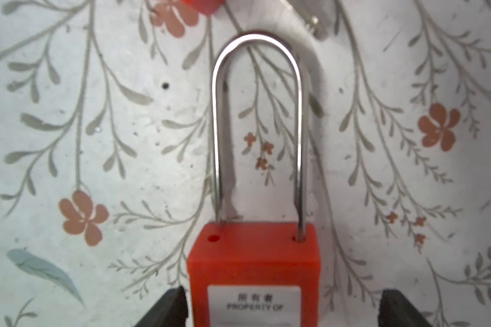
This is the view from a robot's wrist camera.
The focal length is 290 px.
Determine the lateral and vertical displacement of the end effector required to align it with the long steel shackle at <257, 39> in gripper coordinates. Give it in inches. 0.3 in left, 2.9 in up
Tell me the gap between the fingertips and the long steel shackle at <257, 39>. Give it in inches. 3.1 in
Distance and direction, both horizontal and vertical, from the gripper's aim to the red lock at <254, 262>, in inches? 0.3 in left, 0.9 in up
